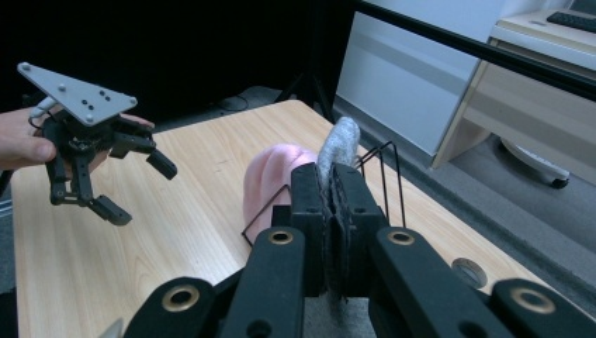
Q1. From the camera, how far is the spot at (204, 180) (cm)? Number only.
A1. 53.8

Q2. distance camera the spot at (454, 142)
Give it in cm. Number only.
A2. 156.5

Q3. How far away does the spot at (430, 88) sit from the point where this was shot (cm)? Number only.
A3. 146.1

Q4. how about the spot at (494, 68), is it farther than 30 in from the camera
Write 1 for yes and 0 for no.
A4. 1

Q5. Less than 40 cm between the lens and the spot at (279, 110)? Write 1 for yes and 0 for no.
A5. 0

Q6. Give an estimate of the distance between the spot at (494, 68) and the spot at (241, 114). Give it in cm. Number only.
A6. 111.0

